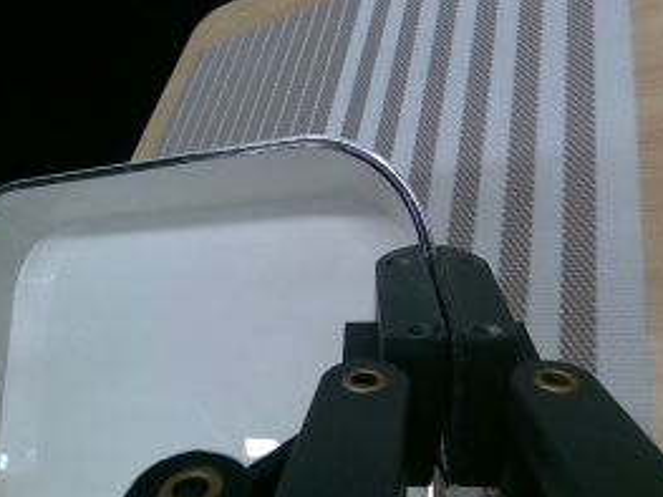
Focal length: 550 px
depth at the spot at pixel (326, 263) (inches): 5.4
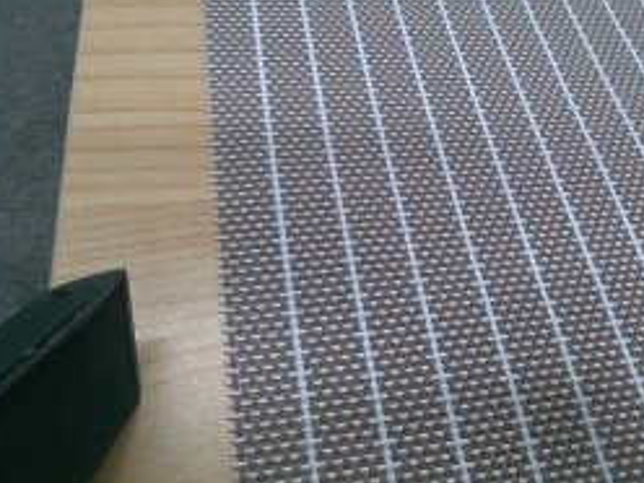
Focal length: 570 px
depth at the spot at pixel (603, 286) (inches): 4.5
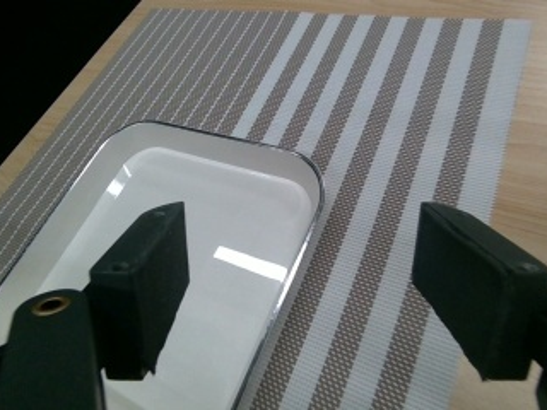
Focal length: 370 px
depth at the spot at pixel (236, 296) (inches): 7.1
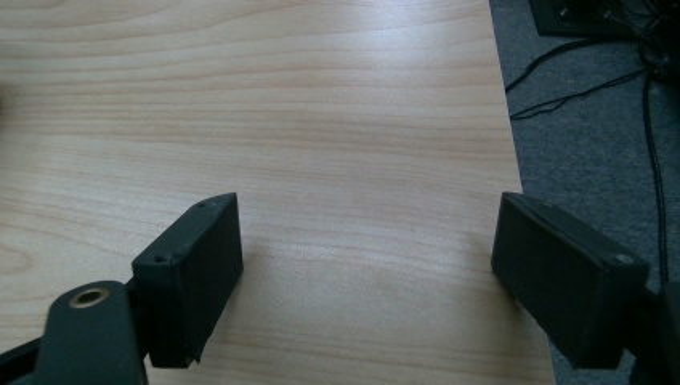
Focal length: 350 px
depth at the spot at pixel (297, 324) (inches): 3.8
